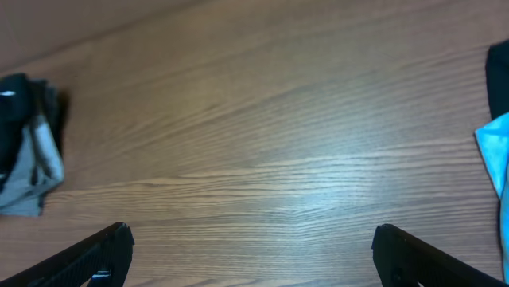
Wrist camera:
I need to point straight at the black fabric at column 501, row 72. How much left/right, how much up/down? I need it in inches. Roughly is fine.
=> Right: 12 inches / up: 1 inch
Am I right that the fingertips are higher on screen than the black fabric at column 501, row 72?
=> No
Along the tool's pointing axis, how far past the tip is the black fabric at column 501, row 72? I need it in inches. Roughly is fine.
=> 10 inches
